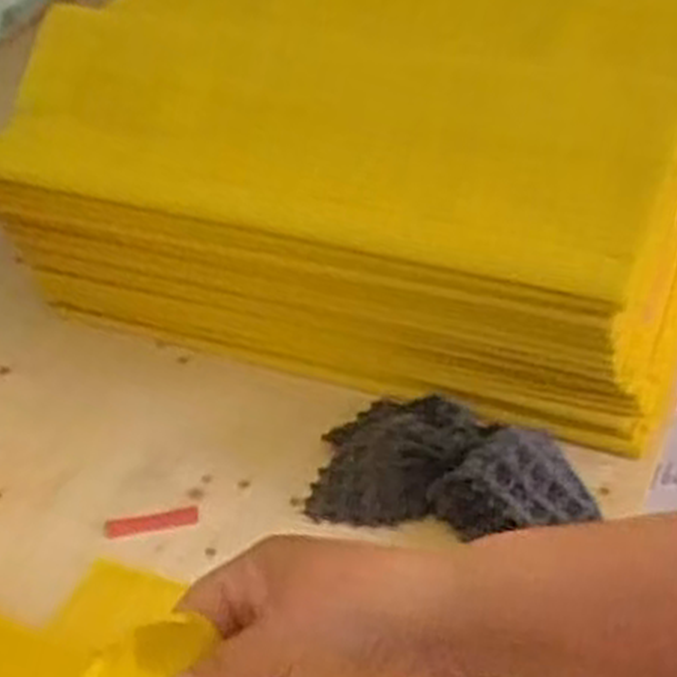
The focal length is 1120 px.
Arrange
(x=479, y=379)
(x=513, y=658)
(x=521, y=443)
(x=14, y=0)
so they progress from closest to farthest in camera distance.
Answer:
(x=513, y=658)
(x=521, y=443)
(x=479, y=379)
(x=14, y=0)

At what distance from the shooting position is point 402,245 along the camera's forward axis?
55.2 centimetres

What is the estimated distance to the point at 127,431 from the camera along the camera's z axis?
25.02 inches

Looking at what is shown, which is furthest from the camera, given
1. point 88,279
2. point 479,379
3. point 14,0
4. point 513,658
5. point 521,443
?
point 14,0

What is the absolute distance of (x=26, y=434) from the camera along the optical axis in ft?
2.064

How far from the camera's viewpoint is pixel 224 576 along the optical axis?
419mm

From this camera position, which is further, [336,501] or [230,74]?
[230,74]

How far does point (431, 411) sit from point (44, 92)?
277mm

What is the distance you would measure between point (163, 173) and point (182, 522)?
18.2 centimetres

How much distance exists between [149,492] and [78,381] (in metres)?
0.108

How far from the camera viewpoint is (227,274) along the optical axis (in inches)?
24.18

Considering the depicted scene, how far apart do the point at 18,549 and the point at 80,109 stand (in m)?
0.242

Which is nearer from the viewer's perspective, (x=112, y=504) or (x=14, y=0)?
(x=112, y=504)

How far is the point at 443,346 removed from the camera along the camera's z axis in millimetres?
594

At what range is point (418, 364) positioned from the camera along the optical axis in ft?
2.023

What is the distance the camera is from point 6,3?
114.2 centimetres

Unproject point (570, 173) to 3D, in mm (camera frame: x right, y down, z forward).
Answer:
(112, -78, 555)

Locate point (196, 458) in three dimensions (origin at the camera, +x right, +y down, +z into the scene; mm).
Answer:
(-77, 66, 611)

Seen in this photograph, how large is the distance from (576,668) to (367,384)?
0.973 feet

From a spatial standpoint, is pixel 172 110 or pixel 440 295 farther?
pixel 172 110

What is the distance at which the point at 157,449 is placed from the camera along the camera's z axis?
24.60 inches

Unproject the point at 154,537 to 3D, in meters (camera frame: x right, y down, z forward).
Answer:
(-0.093, 0.100, 0.560)

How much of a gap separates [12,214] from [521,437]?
0.310m
